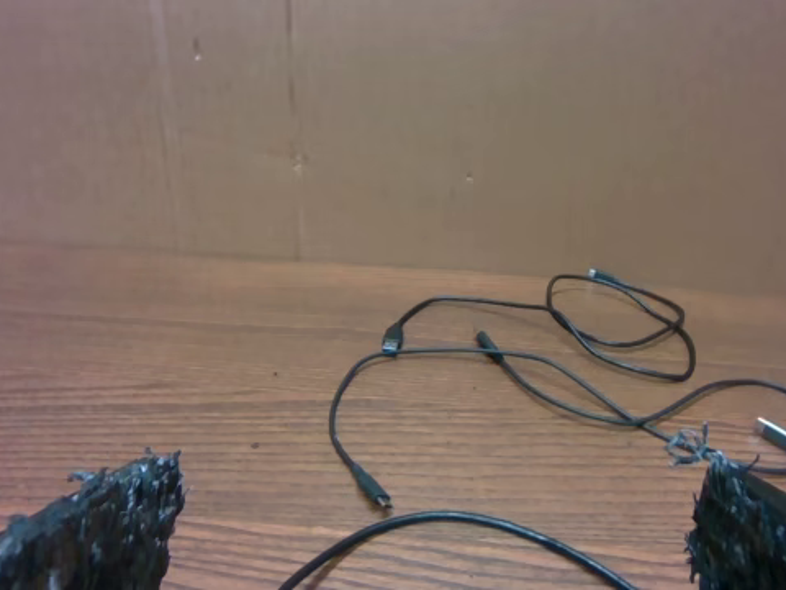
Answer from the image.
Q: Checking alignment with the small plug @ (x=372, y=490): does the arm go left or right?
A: Left.
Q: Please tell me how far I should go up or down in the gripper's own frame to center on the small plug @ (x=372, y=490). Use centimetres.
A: Move the gripper 16.7 cm down.
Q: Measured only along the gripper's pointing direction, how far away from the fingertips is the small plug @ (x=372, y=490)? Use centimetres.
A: 16.6 cm from the fingertips.
